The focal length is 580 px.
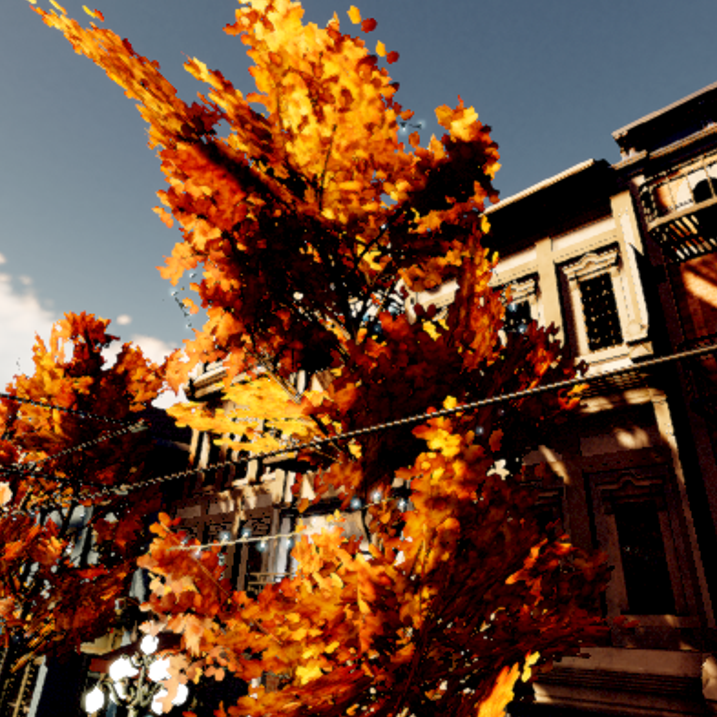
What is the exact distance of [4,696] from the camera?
22.1 m

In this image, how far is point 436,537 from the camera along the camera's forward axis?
210 inches

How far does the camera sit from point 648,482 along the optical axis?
27.8 feet

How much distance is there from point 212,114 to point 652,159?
781 cm

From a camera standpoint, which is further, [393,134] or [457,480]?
[393,134]

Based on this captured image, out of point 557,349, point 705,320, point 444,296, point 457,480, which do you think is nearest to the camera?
point 457,480

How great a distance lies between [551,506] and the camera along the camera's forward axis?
951 centimetres

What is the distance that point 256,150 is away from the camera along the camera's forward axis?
6.02m

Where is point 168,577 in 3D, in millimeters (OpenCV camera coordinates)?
(-2035, 2295, 6910)

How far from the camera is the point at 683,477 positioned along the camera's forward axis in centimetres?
728

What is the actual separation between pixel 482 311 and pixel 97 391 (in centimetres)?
1202

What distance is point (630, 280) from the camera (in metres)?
9.15

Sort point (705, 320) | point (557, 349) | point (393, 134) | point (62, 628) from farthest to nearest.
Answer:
point (62, 628), point (705, 320), point (557, 349), point (393, 134)

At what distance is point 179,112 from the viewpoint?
20.7ft

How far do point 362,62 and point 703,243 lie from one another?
6526mm

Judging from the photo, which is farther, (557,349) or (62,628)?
(62,628)

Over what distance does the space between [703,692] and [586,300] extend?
5.63 meters

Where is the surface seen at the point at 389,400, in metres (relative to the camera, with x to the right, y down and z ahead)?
(0.32, 0.37, 5.93)

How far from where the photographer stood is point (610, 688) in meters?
8.13

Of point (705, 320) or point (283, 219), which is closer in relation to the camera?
point (283, 219)

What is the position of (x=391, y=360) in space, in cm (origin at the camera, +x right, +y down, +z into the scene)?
(32, -2, 566)

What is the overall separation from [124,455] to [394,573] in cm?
1329

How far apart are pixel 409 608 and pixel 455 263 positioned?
358cm
